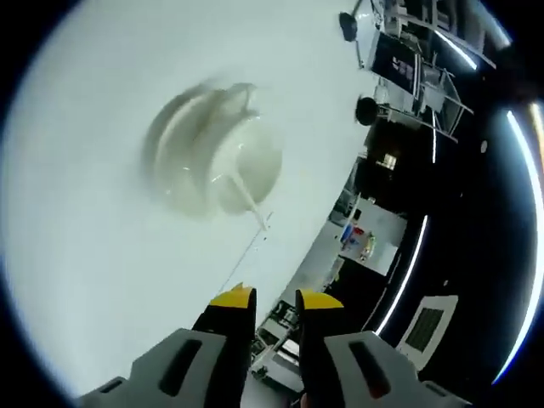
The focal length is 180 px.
In three-dimensional space, how far apart are the spot at pixel (181, 304) and the spot at pixel (258, 267) (cm)?
=> 24.1
hey which is further back, the spot at pixel (181, 304) or the spot at pixel (280, 337)
=> spot at pixel (280, 337)
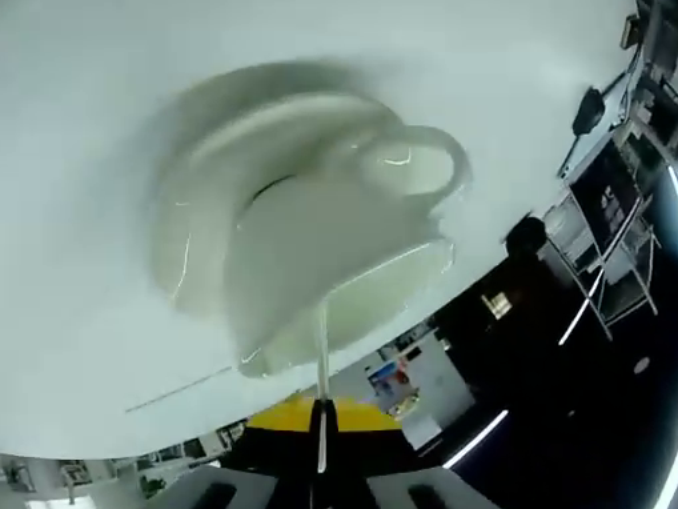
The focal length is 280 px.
In three-dimensional space, how far apart are the spot at pixel (376, 216) and the spot at pixel (344, 61) (cm)?
=> 6.8
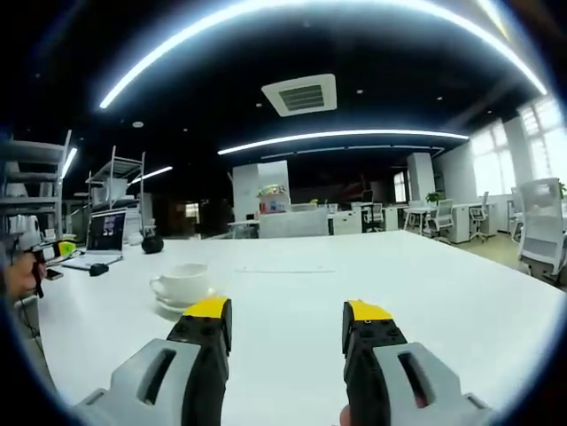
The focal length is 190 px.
In three-dimensional space, how far apart are the spot at pixel (407, 170) and the spot at pixel (258, 145) (cm)?
=> 452.4
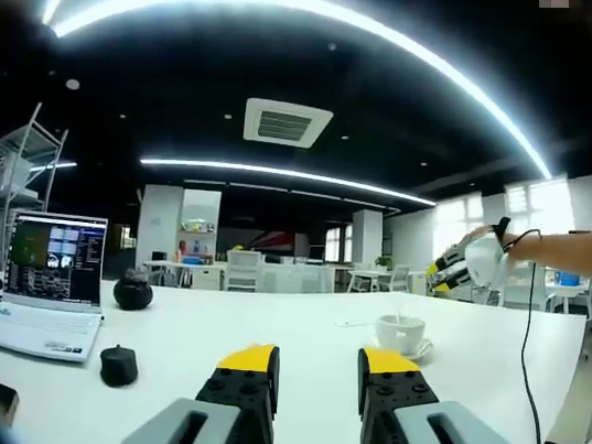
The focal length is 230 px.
In three-dimensional space, how far apart are the spot at pixel (297, 359) and the spot at pixel (215, 85) (cm)?
=> 255.4
